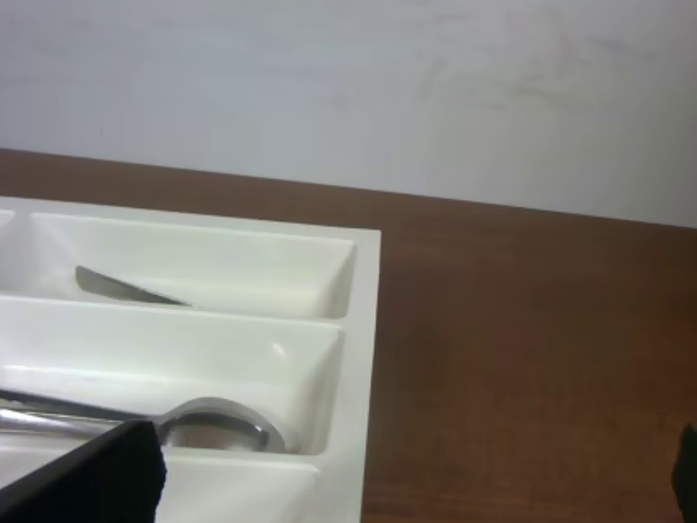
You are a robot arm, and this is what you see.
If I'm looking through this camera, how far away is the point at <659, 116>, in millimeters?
Approximately 538 millimeters

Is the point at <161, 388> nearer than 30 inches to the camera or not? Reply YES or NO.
YES

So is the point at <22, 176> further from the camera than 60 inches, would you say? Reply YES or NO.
NO

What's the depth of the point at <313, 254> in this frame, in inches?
Approximately 16.2 inches

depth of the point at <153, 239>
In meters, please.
Approximately 0.418 meters

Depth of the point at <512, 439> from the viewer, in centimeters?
Approximately 31.4 centimeters

